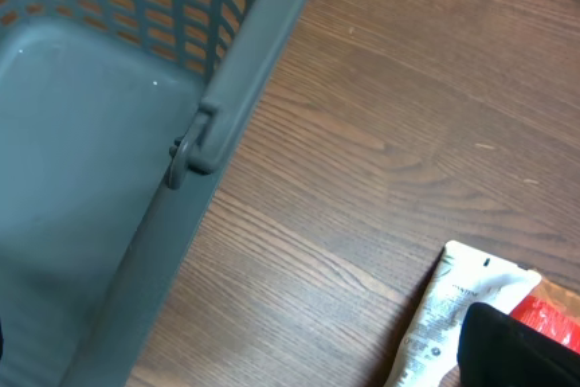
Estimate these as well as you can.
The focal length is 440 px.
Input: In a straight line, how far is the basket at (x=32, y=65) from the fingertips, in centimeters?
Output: Distance is 39.7 centimetres.
